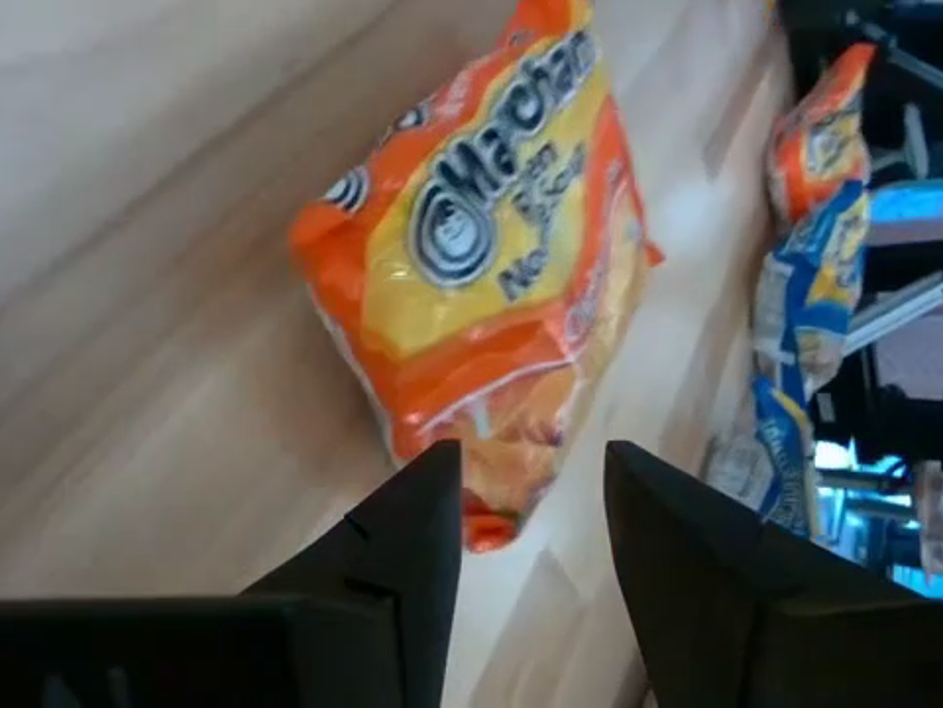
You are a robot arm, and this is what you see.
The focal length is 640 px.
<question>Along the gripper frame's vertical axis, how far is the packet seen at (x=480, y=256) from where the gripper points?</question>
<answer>29 mm up.</answer>
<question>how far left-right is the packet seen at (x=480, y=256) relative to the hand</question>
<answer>9 mm left.</answer>
